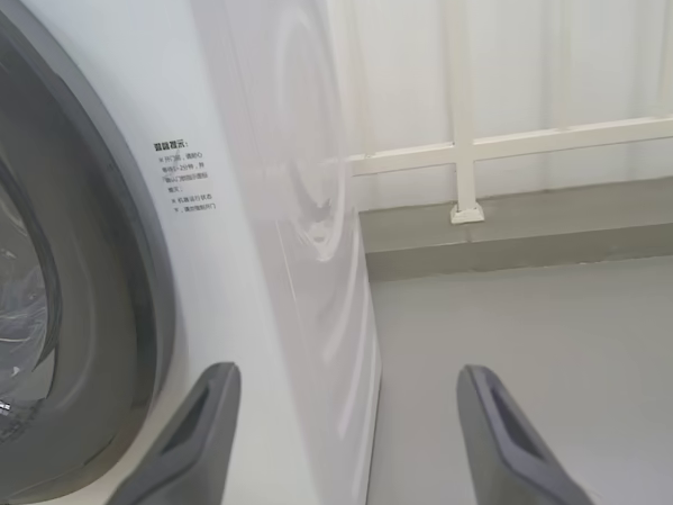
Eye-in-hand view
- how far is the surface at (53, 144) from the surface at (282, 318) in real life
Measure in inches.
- 7.3 inches
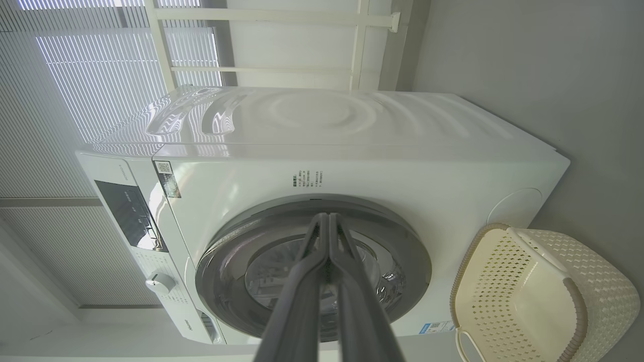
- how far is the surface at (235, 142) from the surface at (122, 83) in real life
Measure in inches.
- 44.0 inches
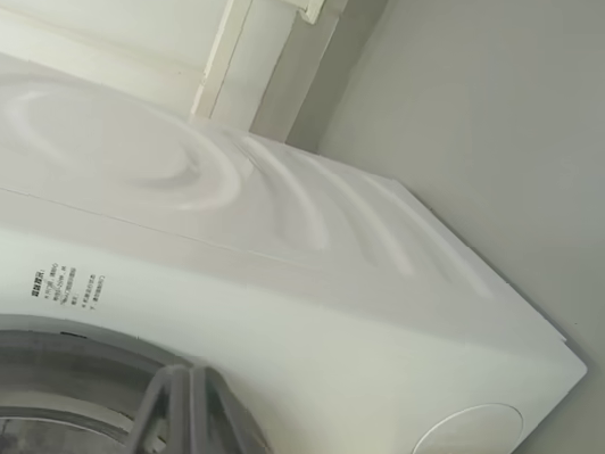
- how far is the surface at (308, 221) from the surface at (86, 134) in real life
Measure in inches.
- 8.8 inches
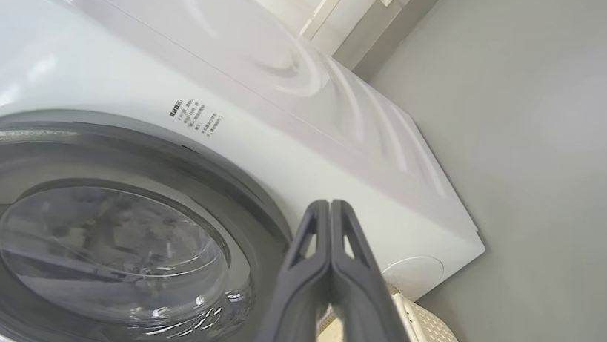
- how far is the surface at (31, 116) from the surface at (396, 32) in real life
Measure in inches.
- 37.0 inches
